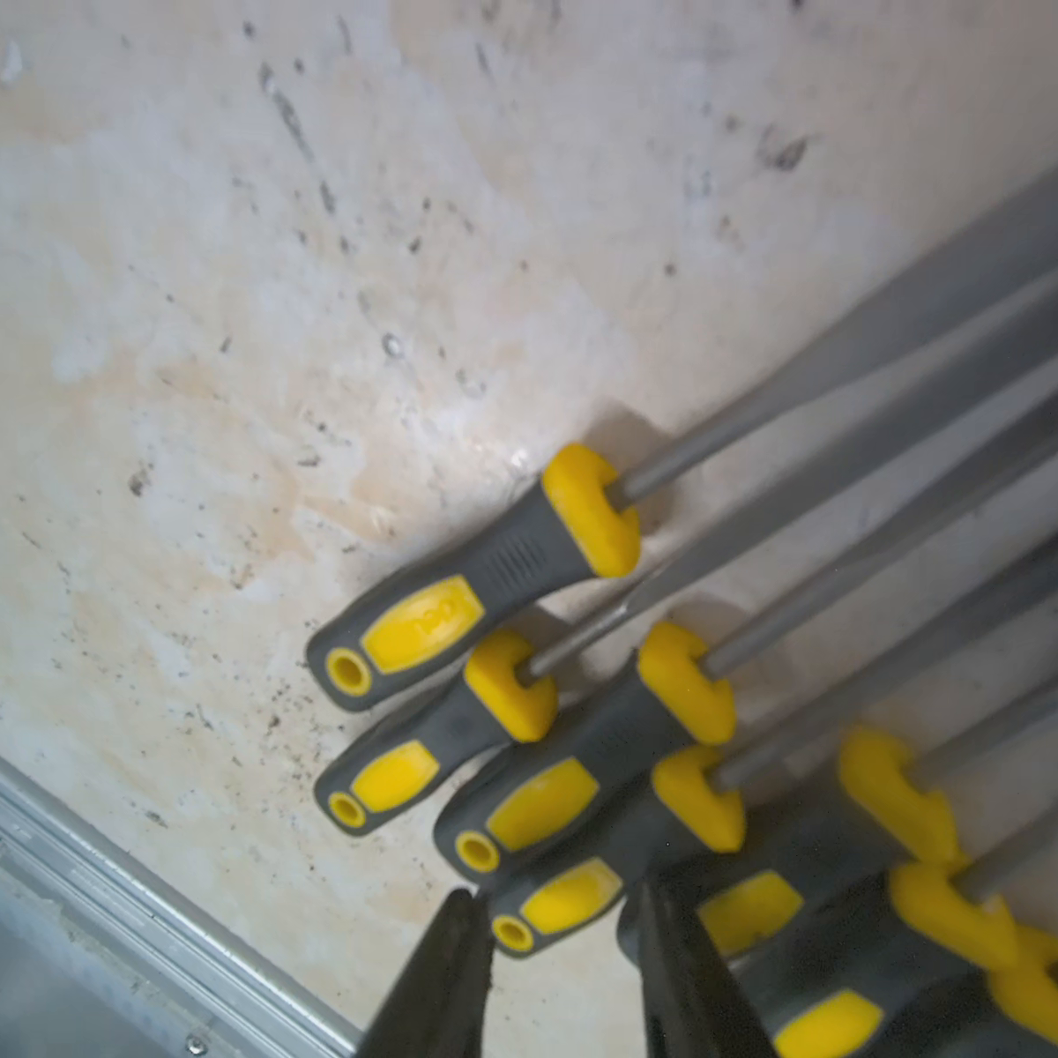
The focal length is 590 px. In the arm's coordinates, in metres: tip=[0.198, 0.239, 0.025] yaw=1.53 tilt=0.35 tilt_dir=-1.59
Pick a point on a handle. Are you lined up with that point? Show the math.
Handle: at (572, 896)
Going straight down, the gripper lands at: (572, 889)
Error right in the picture ~ 0.003 m
Error up in the picture ~ 0.006 m
Picture right, in the arm's axes = (cos(yaw), sin(yaw)) = (cos(1.53), sin(1.53)) = (0.041, 0.999)
Picture up, in the arm's axes = (-sin(yaw), cos(yaw)) = (-0.999, 0.041)
Move = error right * picture right + error up * picture up = 0.003 * (0.041, 0.999) + 0.006 * (-0.999, 0.041) = (-0.006, 0.003) m
New position = tip + move = (0.198, 0.239) + (-0.006, 0.003) = (0.192, 0.242) m
Distance to move = sqrt((-0.006)**2 + 0.003**2) = 0.007 m
Lined up (within 0.02 m)? 0.007 < 0.02, so yes
